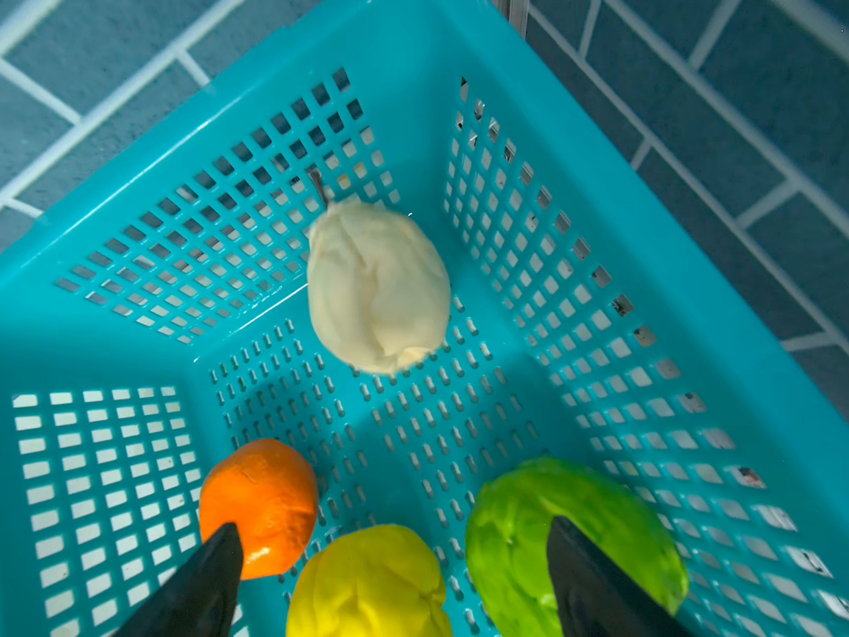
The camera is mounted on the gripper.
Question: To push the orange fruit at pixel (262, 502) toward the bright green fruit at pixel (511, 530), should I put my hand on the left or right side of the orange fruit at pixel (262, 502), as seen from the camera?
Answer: left

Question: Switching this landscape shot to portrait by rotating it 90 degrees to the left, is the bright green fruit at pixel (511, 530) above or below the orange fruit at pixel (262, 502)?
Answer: above

